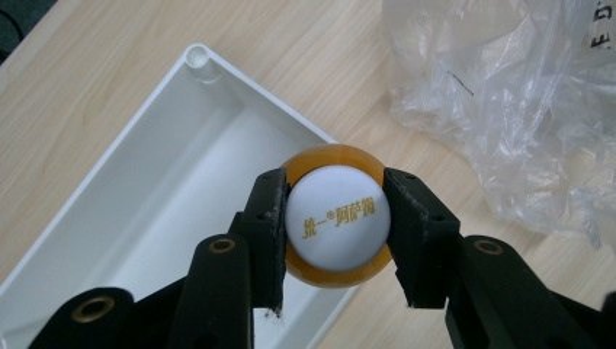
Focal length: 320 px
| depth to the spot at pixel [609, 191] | 238 mm. |
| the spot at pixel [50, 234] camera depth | 224 mm. |
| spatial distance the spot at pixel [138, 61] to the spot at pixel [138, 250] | 190 mm. |
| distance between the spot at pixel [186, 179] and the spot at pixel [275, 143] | 93 mm. |
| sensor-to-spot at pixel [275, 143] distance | 302 mm. |
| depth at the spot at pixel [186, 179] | 305 mm. |
